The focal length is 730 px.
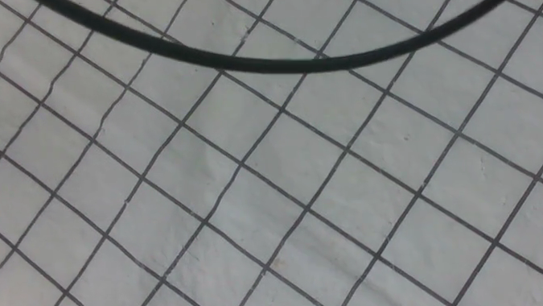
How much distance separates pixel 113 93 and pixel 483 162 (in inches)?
9.26

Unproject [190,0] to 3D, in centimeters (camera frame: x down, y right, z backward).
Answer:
(-9.7, -5.1, -47.4)

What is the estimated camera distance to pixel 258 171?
1.389ft

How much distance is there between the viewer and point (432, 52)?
407 millimetres

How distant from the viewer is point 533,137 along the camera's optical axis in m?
0.373

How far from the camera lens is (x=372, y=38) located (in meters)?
0.423

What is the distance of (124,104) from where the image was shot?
46.9cm

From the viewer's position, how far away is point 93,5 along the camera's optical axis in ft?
1.641

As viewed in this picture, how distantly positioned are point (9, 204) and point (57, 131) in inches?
2.15

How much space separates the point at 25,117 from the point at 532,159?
32.0 cm

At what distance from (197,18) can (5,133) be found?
0.147m

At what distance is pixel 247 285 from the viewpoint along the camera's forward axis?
15.97 inches

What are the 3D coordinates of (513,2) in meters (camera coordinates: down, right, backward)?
(-0.083, 0.134, -0.399)

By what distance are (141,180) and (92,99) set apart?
69mm

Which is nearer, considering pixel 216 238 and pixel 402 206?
pixel 402 206

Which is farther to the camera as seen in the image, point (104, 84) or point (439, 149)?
point (104, 84)

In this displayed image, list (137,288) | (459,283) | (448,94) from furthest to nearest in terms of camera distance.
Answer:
(137,288), (448,94), (459,283)

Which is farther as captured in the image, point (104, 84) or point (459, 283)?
point (104, 84)

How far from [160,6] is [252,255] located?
0.177m

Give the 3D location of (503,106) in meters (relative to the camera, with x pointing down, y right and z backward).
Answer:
(-0.025, 0.125, -0.384)

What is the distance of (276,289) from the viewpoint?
1.310ft

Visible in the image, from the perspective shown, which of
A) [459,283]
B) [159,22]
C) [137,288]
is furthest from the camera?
[159,22]

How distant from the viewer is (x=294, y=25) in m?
0.443
